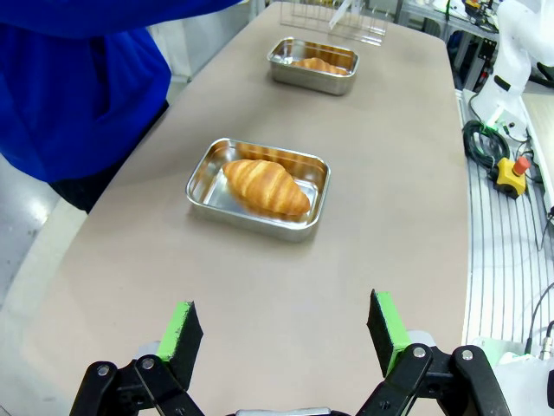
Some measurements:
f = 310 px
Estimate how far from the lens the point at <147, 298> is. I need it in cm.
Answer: I'd estimate 38.7 centimeters.
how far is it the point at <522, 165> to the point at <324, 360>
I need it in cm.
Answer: Around 66.1 centimeters.
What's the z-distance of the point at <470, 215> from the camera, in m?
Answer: Estimated at 0.628 meters.
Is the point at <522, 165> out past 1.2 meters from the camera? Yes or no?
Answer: No.
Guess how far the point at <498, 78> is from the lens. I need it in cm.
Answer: I'd say 67.5 centimeters.
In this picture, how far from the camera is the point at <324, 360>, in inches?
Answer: Estimated at 13.7 inches.
